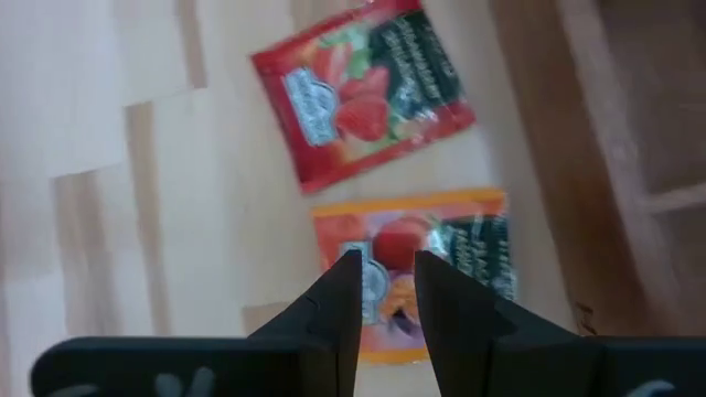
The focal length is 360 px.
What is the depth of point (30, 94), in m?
0.18
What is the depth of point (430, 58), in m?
0.14
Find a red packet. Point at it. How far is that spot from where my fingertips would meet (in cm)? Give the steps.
Where the fingertips would meet: pixel (389, 262), depth ≈ 10.9 cm
Red packet: pixel (359, 77), depth ≈ 14.8 cm
Forward = object depth - fingertip depth = 14.8 - 10.9 = 3.9 cm
Right of the fingertips ≈ -0.9 cm
Down from the fingertips ≈ -6.9 cm
Straight-line distance = √(forward² + right² + down²) = √(3.9² + (-0.9)² + (-6.9)²) = 8.0 cm
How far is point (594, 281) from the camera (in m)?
0.12
